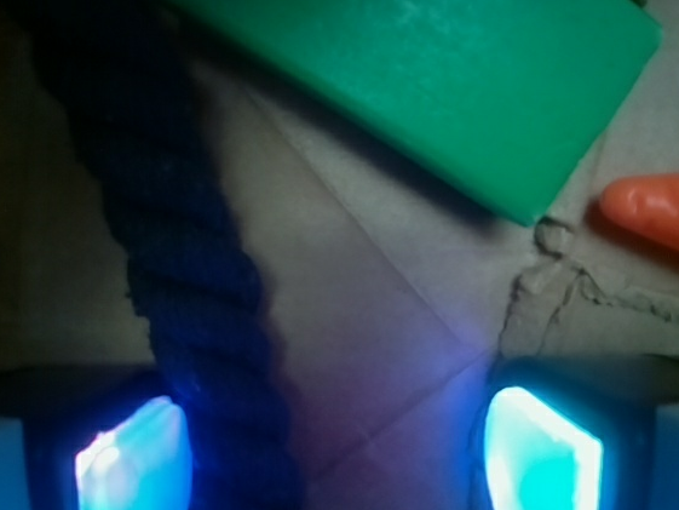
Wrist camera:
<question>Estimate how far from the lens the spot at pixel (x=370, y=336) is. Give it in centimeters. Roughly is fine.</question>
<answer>I'd say 8 cm.</answer>
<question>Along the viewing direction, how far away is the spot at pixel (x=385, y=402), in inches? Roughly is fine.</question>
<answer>I'd say 3 in.</answer>
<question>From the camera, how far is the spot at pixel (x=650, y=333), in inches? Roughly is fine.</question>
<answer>About 3 in from the camera.</answer>
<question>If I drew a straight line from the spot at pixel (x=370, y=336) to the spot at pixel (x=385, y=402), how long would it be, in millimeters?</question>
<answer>13 mm or so.</answer>
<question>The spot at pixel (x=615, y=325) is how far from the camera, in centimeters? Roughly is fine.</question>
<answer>It's about 7 cm away.</answer>
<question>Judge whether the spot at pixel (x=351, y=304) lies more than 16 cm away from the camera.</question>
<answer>nope</answer>
